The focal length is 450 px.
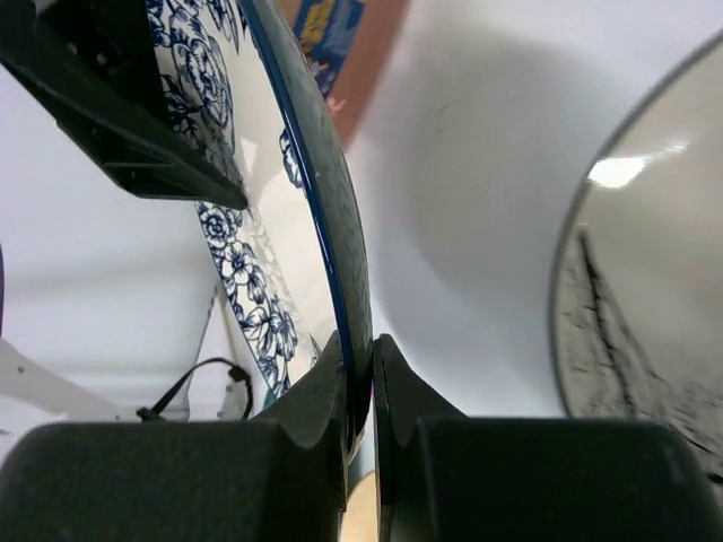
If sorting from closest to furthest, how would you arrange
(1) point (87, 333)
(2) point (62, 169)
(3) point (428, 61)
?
(3) point (428, 61) < (2) point (62, 169) < (1) point (87, 333)

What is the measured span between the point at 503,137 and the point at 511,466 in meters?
0.265

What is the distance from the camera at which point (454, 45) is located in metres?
0.316

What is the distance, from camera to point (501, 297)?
0.840 ft

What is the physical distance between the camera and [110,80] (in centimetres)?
20.6

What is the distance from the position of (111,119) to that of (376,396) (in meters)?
0.183

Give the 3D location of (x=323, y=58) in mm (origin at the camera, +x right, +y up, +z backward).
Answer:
(-37, 175, -354)

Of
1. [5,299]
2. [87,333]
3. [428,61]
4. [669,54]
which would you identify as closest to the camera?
[669,54]

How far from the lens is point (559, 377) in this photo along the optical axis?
0.712 ft

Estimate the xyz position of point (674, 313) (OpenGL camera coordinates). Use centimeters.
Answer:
(12.3, -1.5, -17.8)

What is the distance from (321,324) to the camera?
204 mm

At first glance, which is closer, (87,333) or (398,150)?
(398,150)

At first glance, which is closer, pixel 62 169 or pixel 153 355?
pixel 62 169

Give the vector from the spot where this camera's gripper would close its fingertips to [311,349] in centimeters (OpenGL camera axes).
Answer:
(-2.5, -1.3, -6.4)

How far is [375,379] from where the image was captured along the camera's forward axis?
0.107 metres

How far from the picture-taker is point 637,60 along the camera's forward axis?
0.202 meters

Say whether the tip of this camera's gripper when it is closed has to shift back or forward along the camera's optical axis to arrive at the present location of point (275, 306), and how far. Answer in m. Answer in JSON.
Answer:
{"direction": "forward", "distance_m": 0.089}

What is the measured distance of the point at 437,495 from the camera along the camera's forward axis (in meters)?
0.041

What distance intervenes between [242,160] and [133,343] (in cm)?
81.6

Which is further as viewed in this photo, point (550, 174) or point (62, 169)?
point (62, 169)

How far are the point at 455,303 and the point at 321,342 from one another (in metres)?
0.114

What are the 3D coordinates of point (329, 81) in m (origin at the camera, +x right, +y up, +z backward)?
(-0.034, 0.163, -0.370)

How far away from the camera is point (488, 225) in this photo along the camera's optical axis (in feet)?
0.886

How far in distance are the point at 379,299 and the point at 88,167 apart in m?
0.558

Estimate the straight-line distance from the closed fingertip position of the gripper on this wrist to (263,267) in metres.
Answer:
0.109

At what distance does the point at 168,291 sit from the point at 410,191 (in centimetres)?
66.1

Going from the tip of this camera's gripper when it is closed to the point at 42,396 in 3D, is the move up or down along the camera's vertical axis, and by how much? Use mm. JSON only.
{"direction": "down", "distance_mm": 96}
